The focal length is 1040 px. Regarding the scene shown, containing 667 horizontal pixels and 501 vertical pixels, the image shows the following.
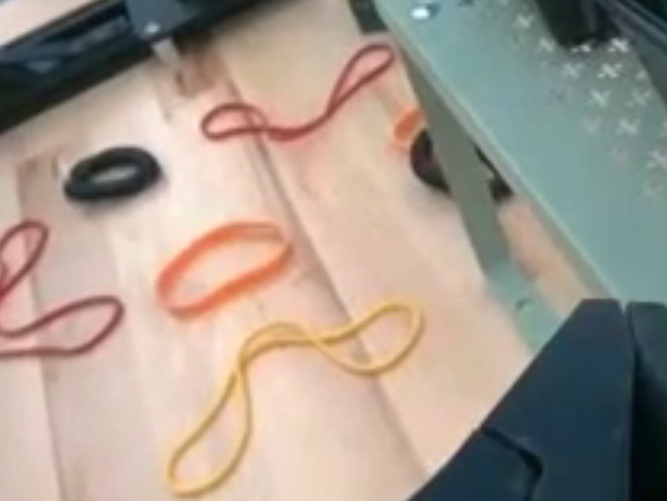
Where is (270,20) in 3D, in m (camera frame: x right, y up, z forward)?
(-0.038, 0.147, 0.674)

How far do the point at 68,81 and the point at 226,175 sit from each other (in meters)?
0.174

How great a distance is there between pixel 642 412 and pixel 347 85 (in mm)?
518

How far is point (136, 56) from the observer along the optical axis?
697mm

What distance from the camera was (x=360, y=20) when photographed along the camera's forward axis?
61.6 centimetres

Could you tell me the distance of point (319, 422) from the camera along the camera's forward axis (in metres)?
0.439

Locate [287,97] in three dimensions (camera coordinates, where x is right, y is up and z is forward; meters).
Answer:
(-0.024, 0.088, 0.607)

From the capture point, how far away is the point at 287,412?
1.476 feet

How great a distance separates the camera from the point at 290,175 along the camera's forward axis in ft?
1.826

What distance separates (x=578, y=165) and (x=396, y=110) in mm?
307

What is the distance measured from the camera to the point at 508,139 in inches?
10.80

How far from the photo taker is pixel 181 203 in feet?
1.891

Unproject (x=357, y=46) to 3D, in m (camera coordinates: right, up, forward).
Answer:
(0.015, 0.120, 0.615)

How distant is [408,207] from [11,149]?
295 millimetres

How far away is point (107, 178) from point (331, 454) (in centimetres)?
25.5

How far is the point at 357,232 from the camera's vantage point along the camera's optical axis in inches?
19.89

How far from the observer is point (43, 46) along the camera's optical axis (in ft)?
2.325
